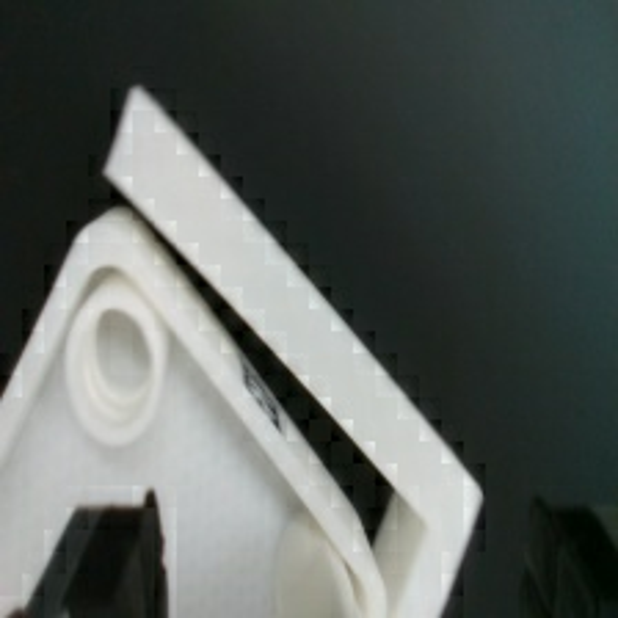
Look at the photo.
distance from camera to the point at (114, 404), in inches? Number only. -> 6.8
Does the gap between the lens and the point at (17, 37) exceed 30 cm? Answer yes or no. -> no
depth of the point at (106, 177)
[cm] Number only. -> 18.1
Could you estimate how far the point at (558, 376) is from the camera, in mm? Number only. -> 237
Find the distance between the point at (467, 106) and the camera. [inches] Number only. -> 8.3
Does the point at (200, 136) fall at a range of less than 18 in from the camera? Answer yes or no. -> yes
